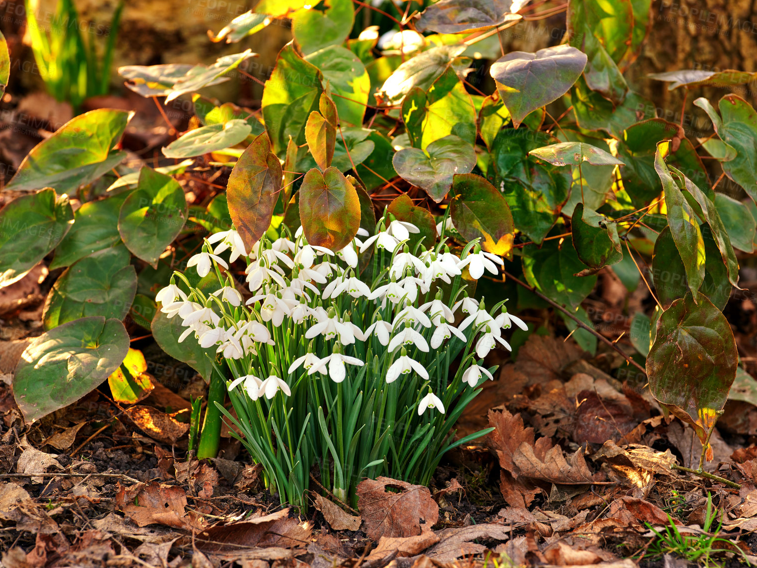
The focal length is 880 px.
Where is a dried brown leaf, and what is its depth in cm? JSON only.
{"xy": [395, 508], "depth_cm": 62.3}
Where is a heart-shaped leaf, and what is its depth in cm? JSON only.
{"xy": [692, 363], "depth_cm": 63.8}
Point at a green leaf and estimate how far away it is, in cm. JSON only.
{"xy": [682, 224], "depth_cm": 59.8}
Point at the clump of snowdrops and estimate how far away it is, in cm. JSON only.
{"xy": [343, 352], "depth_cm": 60.7}
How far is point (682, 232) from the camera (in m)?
0.60
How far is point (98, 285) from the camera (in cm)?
73.8
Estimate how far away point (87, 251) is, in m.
0.76
